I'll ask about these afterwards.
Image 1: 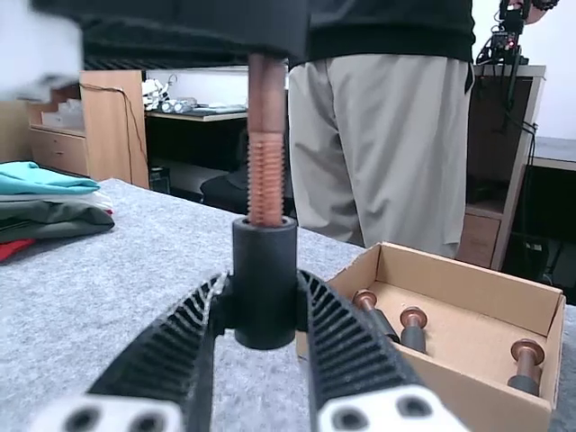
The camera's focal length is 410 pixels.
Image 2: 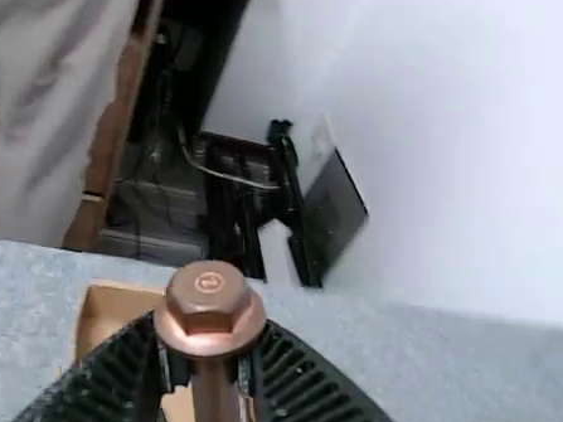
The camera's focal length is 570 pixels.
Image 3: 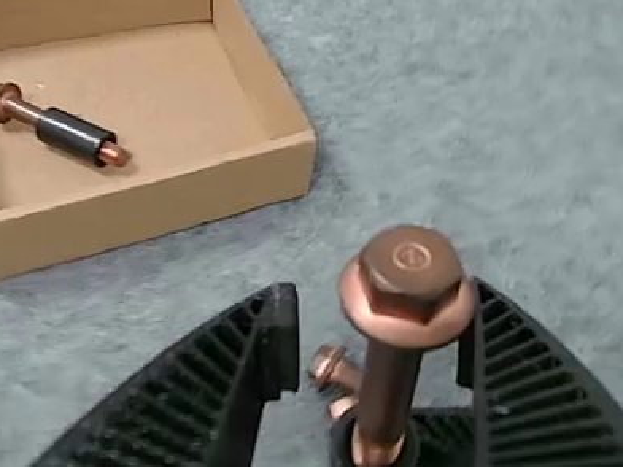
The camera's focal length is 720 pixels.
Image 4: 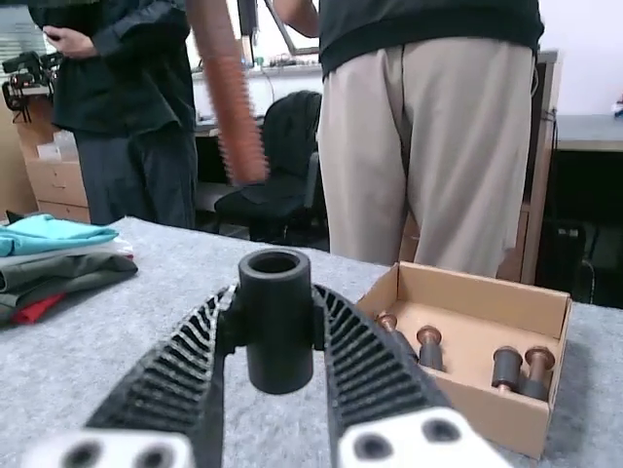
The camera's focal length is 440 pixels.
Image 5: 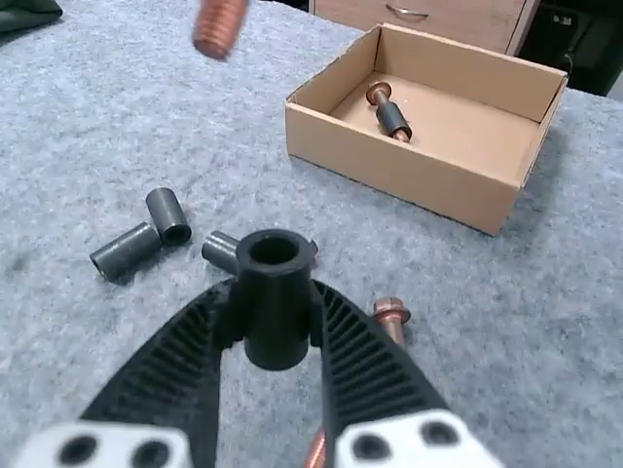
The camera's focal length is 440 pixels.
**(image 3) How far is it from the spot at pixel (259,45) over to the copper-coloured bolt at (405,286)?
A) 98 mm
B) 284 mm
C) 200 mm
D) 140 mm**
B) 284 mm

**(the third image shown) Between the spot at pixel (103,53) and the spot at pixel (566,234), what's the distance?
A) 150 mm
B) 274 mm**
B) 274 mm

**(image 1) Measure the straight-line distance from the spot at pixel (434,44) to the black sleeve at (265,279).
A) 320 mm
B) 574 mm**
B) 574 mm

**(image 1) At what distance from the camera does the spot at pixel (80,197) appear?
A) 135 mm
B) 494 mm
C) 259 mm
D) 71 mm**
B) 494 mm

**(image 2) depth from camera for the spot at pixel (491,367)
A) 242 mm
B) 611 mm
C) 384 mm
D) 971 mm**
B) 611 mm

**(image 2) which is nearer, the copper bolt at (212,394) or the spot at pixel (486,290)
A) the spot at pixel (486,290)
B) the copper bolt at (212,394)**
B) the copper bolt at (212,394)

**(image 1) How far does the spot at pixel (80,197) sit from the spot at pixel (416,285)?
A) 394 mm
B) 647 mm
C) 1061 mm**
A) 394 mm

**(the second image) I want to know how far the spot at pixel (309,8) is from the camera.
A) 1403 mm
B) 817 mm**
A) 1403 mm

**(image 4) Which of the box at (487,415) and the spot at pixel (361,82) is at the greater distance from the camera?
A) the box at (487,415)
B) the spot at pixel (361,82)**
B) the spot at pixel (361,82)

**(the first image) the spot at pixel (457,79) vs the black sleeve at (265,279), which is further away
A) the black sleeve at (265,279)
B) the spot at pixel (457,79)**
B) the spot at pixel (457,79)

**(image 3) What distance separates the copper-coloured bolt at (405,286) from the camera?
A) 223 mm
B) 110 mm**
B) 110 mm

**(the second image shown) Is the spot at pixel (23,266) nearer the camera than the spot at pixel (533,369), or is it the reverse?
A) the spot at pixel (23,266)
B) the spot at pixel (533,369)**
A) the spot at pixel (23,266)

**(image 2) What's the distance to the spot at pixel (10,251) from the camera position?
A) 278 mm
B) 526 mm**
B) 526 mm

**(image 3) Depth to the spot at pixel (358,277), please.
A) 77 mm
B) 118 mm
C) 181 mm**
B) 118 mm

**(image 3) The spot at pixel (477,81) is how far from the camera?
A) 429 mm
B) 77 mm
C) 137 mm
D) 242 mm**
A) 429 mm

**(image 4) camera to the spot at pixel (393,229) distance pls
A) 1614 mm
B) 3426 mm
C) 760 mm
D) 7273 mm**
C) 760 mm

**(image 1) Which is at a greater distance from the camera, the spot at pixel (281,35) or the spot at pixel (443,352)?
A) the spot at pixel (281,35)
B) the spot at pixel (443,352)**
B) the spot at pixel (443,352)

